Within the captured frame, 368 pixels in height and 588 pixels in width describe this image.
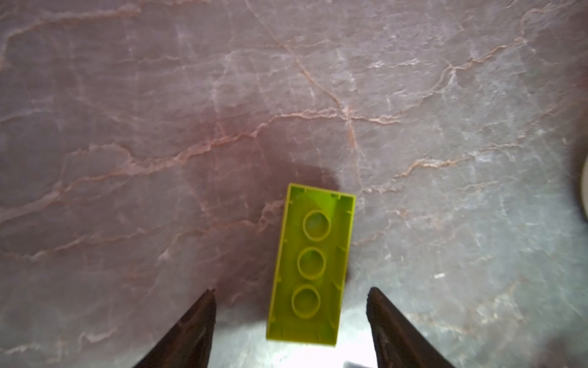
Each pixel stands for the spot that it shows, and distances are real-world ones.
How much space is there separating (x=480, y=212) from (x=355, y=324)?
93 mm

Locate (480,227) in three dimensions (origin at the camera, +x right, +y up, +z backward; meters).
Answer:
(0.108, -0.024, -0.118)

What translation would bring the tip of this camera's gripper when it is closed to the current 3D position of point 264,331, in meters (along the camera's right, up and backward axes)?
(-0.013, -0.018, -0.008)

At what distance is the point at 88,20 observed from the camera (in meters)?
0.098

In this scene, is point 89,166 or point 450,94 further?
point 450,94

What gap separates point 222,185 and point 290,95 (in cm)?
5.6

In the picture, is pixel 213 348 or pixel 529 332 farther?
pixel 529 332

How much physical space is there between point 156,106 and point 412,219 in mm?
144

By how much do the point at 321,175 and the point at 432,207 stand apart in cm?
6.6

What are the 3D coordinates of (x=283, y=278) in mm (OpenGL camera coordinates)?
(-4, -40, -93)

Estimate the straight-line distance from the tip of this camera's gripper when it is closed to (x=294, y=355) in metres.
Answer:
0.032

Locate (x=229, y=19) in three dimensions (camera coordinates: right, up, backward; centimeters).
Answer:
(-3.2, 7.8, -10.6)

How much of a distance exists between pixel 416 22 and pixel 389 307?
0.140 metres

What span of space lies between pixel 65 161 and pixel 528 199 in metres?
0.247

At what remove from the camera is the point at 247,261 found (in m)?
0.102

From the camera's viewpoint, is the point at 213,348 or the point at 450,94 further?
the point at 450,94

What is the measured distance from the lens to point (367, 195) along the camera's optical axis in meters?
0.111

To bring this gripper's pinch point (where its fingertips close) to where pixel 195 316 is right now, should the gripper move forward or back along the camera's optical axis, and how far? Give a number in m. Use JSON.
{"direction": "back", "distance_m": 0.018}

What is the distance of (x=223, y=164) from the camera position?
103 millimetres

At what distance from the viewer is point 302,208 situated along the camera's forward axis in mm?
95

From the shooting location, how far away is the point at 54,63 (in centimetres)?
9.6

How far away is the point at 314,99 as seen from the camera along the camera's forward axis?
0.110 m

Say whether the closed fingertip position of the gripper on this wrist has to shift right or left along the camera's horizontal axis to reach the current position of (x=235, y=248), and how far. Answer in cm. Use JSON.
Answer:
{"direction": "left", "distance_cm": 2.7}

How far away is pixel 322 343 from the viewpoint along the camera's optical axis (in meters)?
0.091

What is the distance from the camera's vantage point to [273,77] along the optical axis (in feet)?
0.353
